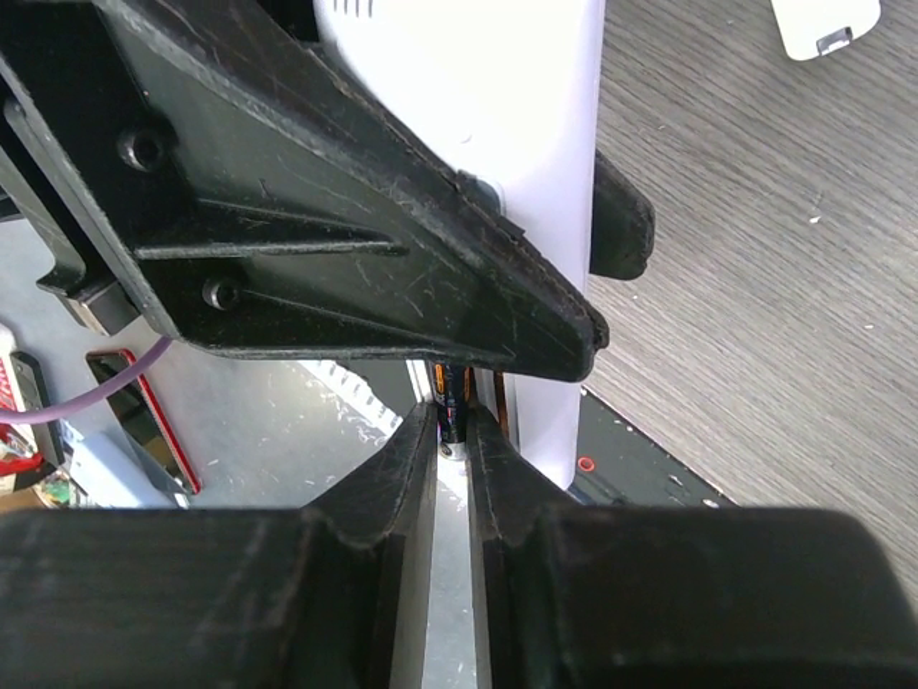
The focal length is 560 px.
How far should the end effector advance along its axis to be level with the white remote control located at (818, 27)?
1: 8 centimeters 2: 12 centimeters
2
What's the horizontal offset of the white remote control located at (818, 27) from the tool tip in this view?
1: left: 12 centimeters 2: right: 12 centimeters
2
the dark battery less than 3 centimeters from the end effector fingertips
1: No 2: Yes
2
